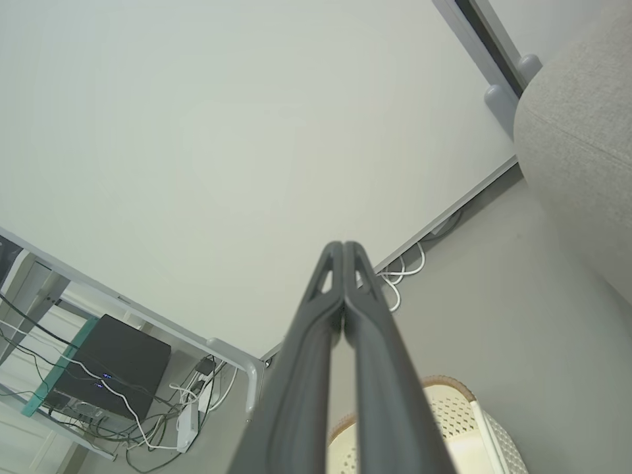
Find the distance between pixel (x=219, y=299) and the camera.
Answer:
0.888m
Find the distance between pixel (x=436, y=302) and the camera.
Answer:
0.706m
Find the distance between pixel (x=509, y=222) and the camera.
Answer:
0.675m
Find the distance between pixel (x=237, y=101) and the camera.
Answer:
0.618m
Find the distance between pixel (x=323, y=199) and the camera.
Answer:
0.725m
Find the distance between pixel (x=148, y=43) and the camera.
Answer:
0.570m
